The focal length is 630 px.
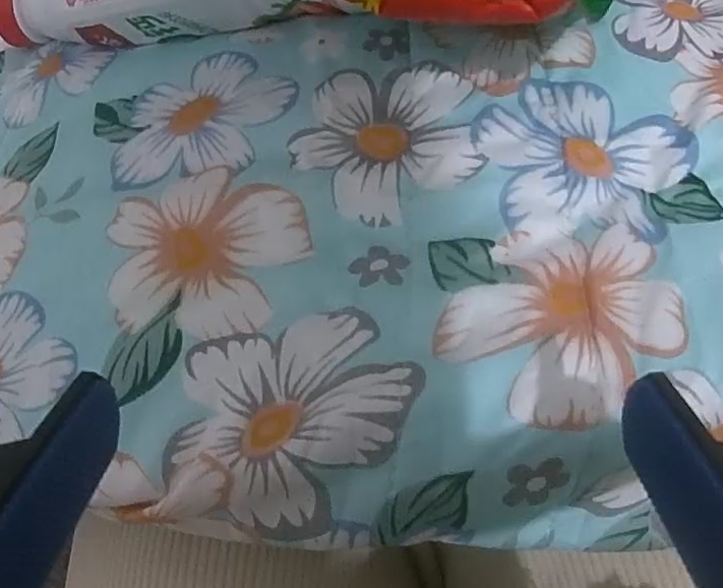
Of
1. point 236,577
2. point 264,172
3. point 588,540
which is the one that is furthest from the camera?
point 236,577

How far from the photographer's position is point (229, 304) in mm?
174

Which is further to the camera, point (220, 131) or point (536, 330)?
point (220, 131)

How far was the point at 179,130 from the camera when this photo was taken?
8.17 inches

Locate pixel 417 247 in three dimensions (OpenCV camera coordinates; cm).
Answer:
(1.6, -1.3, 17.4)

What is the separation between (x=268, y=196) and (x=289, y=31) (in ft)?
0.261

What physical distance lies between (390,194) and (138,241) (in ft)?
0.263

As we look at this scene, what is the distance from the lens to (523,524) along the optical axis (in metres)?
0.145

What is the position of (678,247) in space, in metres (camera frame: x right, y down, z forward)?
(0.090, -0.011, 0.162)

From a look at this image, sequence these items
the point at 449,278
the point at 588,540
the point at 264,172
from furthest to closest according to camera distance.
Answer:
1. the point at 264,172
2. the point at 449,278
3. the point at 588,540

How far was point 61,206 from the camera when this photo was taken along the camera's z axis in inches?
7.88

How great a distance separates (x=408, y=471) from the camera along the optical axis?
14.7cm

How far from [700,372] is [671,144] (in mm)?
75

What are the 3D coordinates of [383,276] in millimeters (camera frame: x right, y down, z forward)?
(6, -5, 171)

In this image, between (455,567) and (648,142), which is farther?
(455,567)

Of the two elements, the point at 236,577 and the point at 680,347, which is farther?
the point at 236,577

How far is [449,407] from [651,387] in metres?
0.058

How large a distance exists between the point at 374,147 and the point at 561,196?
0.060m

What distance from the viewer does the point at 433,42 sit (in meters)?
0.210

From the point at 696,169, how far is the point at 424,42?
0.105m

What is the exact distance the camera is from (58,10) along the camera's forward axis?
22.1cm

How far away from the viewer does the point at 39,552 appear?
0.257 ft

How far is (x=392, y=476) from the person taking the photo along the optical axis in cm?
14.8
